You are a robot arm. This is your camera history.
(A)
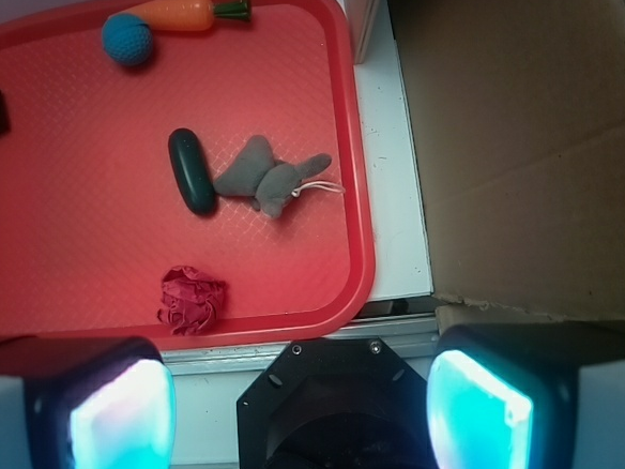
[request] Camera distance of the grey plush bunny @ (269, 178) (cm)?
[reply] about 26 cm
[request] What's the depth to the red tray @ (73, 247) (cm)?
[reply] about 28 cm
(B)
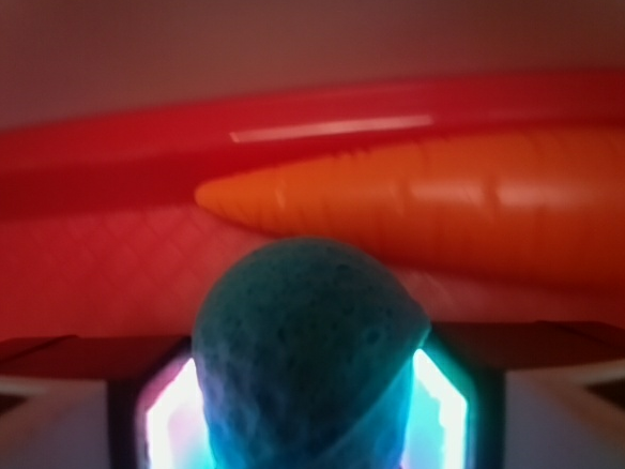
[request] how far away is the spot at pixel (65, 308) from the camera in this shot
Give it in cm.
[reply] about 9 cm
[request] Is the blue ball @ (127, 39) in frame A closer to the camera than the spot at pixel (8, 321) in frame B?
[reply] nope
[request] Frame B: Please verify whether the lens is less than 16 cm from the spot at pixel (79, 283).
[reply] yep
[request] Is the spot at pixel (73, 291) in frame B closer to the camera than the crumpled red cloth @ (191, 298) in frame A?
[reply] yep
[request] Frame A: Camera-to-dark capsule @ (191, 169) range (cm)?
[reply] about 27 cm
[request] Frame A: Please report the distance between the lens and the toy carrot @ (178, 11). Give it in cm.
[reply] about 28 cm
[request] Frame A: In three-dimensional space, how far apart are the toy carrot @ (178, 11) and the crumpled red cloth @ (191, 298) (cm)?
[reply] about 24 cm
